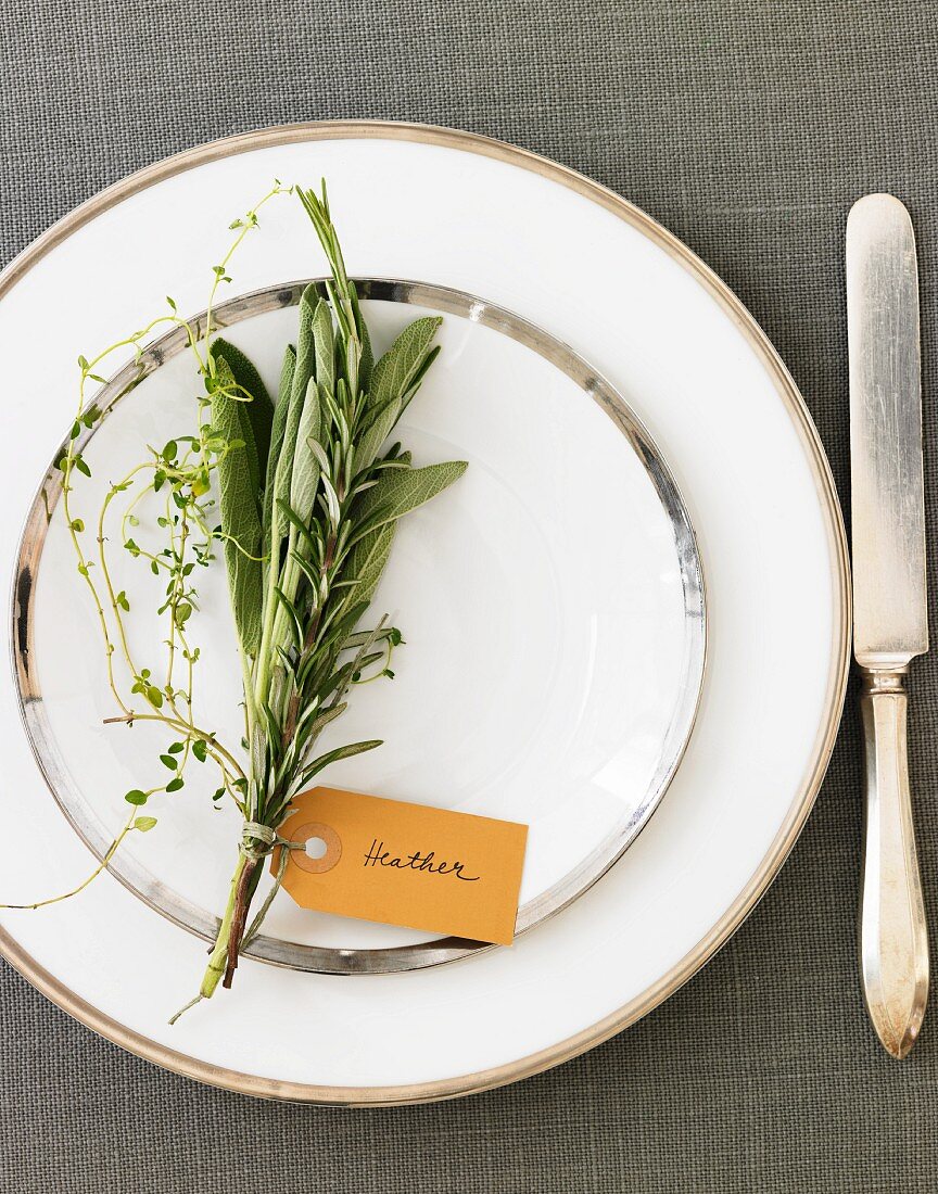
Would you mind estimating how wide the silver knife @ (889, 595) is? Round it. About 2 centimetres.
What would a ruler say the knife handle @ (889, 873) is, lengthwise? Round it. 11 centimetres end to end.
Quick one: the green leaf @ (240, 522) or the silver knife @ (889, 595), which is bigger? my pick is the silver knife
